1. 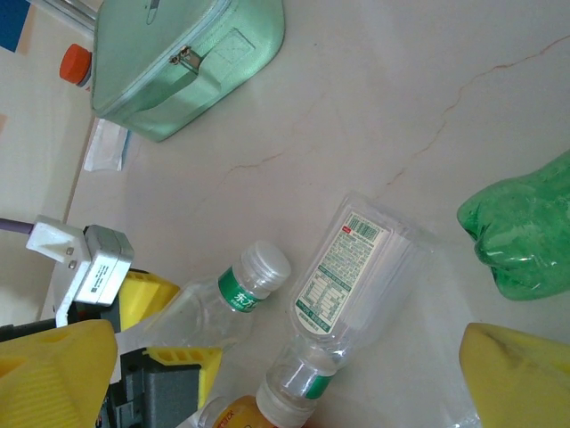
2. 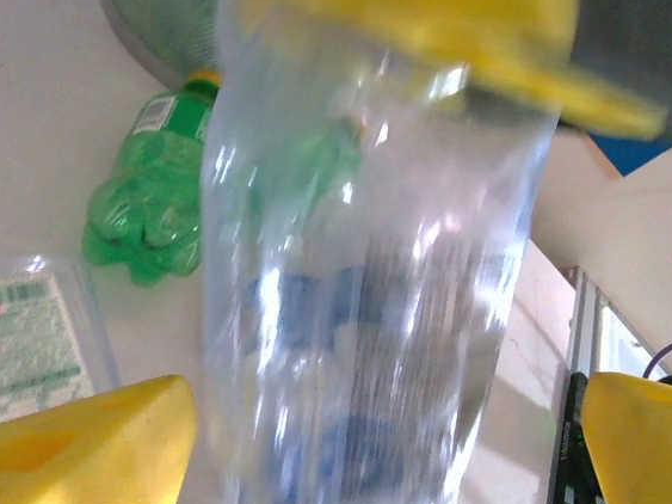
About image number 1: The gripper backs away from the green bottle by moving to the left.
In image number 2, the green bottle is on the left.
